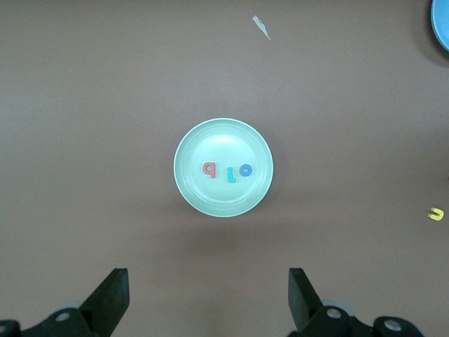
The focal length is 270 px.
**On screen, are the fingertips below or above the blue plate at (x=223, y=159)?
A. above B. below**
B. below

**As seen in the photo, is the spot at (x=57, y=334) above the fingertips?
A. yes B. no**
B. no

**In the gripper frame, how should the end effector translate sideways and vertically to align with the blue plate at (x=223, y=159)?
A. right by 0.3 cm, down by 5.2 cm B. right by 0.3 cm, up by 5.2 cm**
B. right by 0.3 cm, up by 5.2 cm

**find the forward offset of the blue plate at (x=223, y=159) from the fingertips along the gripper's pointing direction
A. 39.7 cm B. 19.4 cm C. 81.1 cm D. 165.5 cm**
A. 39.7 cm

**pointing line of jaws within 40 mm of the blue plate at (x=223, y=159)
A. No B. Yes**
A. No

